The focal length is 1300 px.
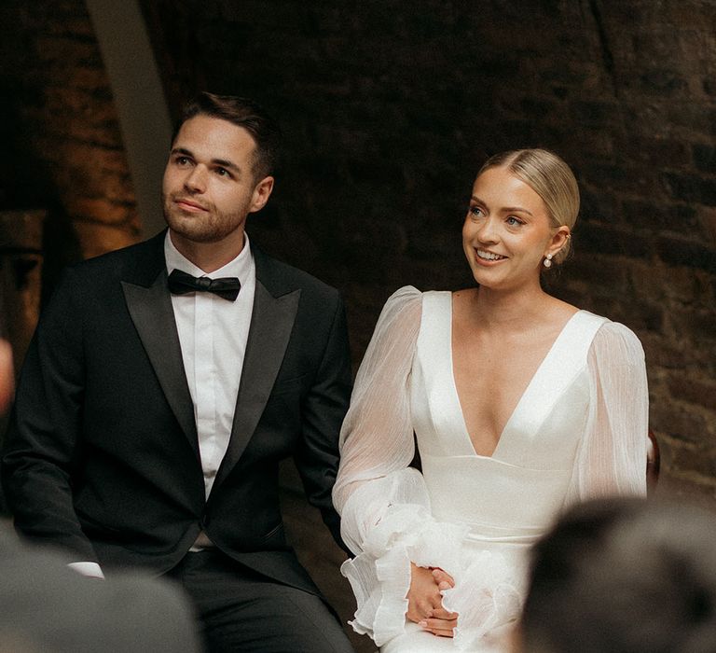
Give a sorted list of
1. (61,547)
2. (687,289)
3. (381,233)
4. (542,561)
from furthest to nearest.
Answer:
(381,233), (687,289), (61,547), (542,561)

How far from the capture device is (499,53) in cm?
476

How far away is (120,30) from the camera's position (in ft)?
19.4

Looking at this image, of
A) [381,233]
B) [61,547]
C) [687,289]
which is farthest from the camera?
[381,233]

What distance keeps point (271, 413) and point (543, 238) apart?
803 millimetres

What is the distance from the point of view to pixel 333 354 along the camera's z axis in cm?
338

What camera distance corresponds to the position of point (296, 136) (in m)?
5.75

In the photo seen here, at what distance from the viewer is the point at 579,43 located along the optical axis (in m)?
4.47

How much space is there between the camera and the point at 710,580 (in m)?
1.51

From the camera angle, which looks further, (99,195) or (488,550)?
(99,195)

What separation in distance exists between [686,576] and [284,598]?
1.80 m

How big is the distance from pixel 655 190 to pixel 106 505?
240 cm

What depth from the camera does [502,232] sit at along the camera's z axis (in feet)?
10.1

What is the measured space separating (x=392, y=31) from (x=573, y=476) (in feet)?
8.18

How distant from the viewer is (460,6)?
15.5ft

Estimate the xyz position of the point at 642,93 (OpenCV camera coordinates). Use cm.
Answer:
(97, -79, 441)

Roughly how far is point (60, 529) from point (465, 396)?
1.01 m

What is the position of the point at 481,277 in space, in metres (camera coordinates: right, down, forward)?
(0.30, -0.12, 3.10)

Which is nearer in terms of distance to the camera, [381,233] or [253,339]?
[253,339]

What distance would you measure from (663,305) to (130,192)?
9.48 feet

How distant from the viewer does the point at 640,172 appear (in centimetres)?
463

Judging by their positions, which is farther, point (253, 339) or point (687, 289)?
point (687, 289)

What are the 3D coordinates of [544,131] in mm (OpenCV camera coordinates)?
(699, -726, 4844)
